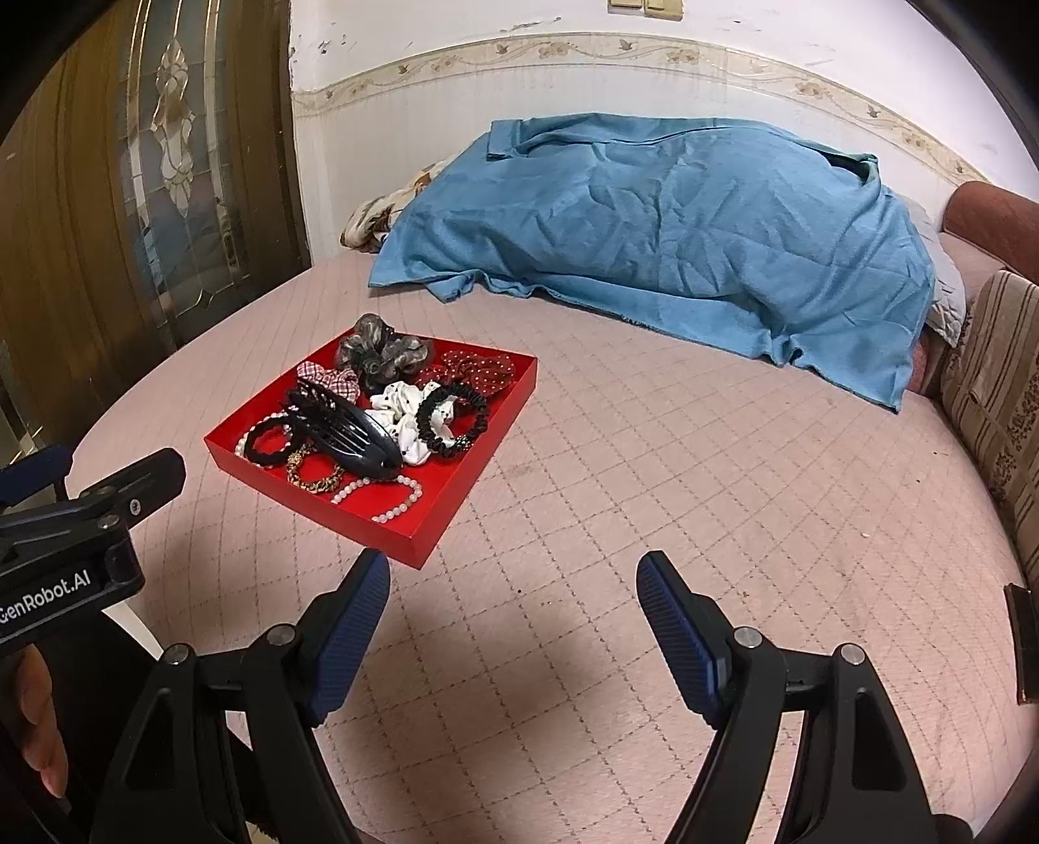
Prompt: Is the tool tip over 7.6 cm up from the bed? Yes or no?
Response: Yes.

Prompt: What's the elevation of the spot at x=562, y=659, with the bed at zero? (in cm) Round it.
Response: It's 0 cm up.

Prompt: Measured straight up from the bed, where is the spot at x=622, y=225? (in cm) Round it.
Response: Its height is 14 cm.

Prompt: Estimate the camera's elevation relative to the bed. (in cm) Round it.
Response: The camera is at 22 cm.

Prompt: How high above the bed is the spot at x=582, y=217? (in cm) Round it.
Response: It's 14 cm up.

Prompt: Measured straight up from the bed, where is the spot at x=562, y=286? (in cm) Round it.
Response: Its height is 2 cm.

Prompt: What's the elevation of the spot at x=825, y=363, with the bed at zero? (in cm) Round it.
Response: It's 2 cm up.

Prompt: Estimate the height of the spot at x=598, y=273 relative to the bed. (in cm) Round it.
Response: It's 5 cm up.

